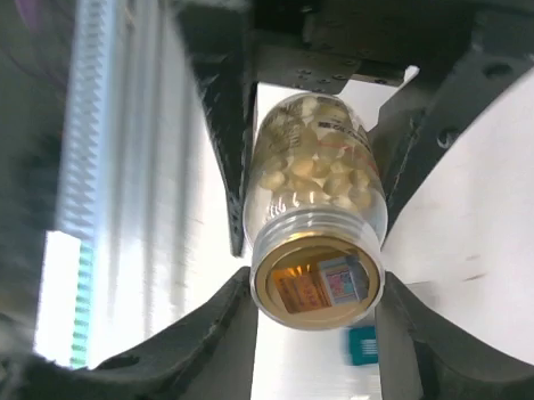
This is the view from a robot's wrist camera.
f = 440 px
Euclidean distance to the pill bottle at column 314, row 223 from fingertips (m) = 0.033
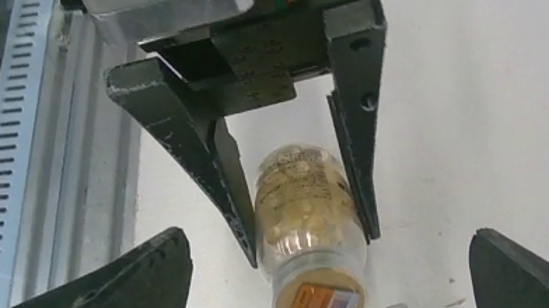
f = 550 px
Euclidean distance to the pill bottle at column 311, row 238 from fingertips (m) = 0.080
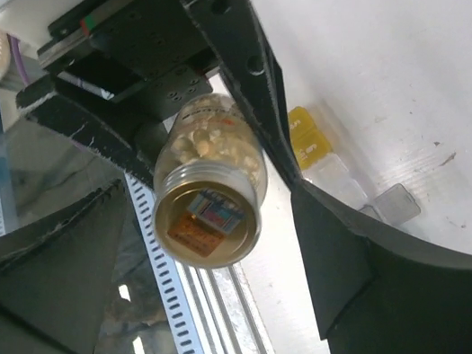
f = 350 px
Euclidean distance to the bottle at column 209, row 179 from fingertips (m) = 0.031
